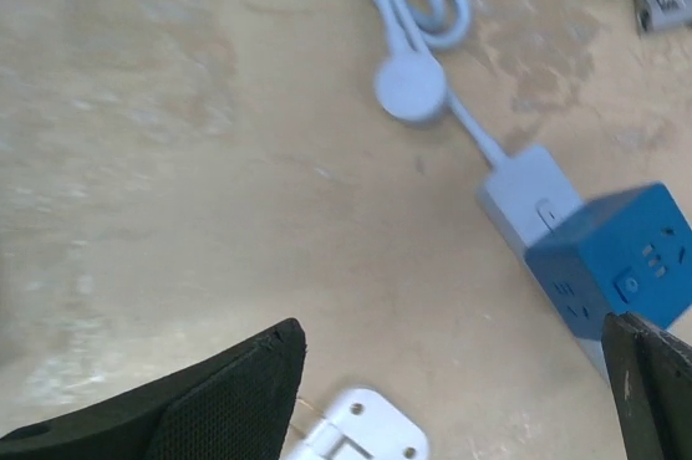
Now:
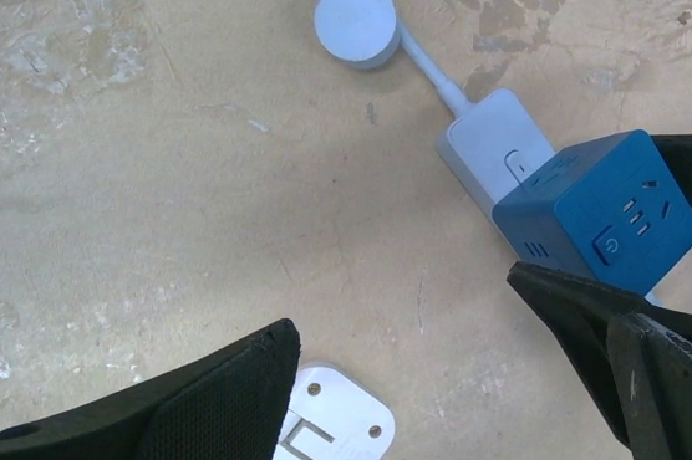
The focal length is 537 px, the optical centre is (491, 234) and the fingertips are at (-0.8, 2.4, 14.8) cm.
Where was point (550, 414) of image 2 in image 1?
[575, 451]
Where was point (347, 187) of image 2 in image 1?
[395, 228]
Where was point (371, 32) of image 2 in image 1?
[423, 95]
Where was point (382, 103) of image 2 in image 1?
[430, 156]
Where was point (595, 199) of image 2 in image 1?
[617, 243]
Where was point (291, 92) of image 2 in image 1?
[352, 145]
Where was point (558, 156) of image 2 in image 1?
[584, 205]
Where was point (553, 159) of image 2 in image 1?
[580, 208]
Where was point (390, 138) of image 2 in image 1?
[434, 186]
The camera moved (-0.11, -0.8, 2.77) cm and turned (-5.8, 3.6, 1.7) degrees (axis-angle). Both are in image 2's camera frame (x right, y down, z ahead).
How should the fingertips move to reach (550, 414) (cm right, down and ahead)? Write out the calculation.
Same point in image 1: (575, 451)
Lens distortion: small
Without the rotation = (575, 451) rotated by (5.8, -3.6, -1.7) degrees = (544, 387)
Disparity in y = 387 − 414 = -27 px
Pixels from centre = 387 − 234 = 153 px
Depth = (focal length × move down − pixels from centre × move ahead) / disparity = (537 × (-0.8) − 153 × 2.77) / (-27) = (-429.6 − 423.81) / (-27) = -853.41 / (-27) = 31.6 cm
Right of the camera = (x − centre x) × depth / focal length = (550 − 491) × 31.6 / 537 = 3.5 cm
Down from the camera = (y − centre y) × depth / focal length = (414 − 234) × 31.6 / 537 = 10.6 cm
From the fingertips = (right, down, depth) − fingertips = (3.5, 10.6, 31.6) − (-0.8, 2.4, 14.8) = (4.3, 8.2, 16.8) cm
Between the fingers? no
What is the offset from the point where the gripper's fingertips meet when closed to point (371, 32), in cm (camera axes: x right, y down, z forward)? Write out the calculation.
Same point in image 1: (423, 95)
Lens distortion: small
Without the rotation = (423, 95) rotated by (5.8, -3.6, -1.7) degrees = (380, 36)
Disparity in x = 380 − 371 = 9 px, too small to triangulate
Depth ≈ 23.2 cm
Right of the camera = (x − centre x) × depth / focal length = (371 − 491) × 23.2 / 537 = -5.2 cm
Down from the camera = (y − centre y) × depth / focal length = (32 − 234) × 23.2 / 537 = -8.7 cm
From the fingertips = (right, down, depth) − fingertips = (-5.2, -8.7, 23.2) − (-0.8, 2.4, 14.8) = (-4.4, -11.1, 8.4) cm
Between the fingers? no
